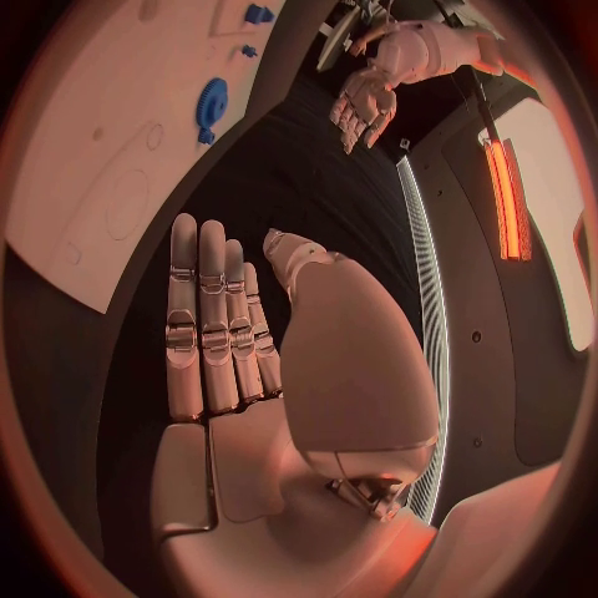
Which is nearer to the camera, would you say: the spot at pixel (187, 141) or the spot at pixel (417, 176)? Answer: the spot at pixel (187, 141)
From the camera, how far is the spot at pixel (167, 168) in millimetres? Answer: about 161mm
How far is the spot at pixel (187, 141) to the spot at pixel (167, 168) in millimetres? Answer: about 44mm
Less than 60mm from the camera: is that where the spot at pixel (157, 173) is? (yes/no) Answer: no
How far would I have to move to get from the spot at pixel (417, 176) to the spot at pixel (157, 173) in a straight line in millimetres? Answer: about 2933mm
